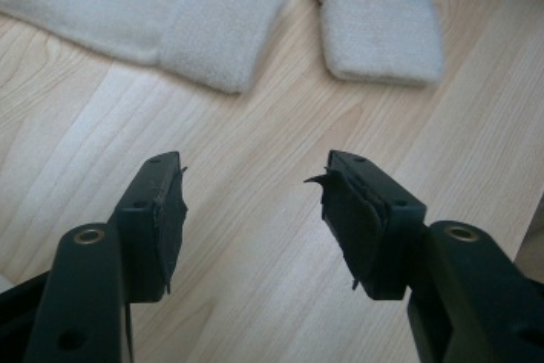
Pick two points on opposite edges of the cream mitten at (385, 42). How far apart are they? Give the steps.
Physical size ≈ 6.7 cm
Endpoints: (324, 42), (440, 42)
Apparent size = 440 - 324 = 116 px
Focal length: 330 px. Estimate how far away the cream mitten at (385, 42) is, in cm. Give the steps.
Distance from the camera = focal length * physical size / apparent size = 330 * 6.7 / 116 = 19.1 cm
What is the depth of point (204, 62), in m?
0.18
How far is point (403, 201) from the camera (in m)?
0.08
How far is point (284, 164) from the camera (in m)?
0.18
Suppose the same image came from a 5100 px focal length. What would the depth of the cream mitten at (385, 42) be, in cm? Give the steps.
Distance from the camera = focal length * physical size / apparent size = 5100 * 6.7 / 116 = 294.6 cm
